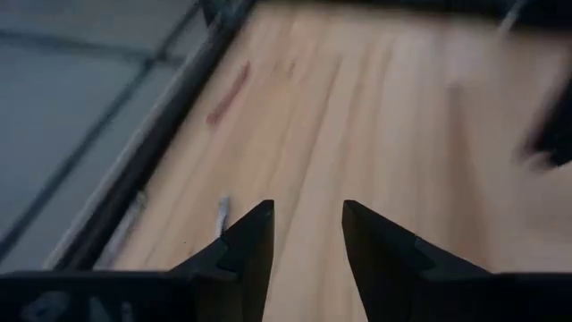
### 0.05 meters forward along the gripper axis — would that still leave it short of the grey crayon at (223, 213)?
Yes

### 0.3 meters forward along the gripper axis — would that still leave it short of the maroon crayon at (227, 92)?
No

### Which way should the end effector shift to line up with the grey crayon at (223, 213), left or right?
left

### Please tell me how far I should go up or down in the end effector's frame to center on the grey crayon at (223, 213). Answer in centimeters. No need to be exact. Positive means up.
-7

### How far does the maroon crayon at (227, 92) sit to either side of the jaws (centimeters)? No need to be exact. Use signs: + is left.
8

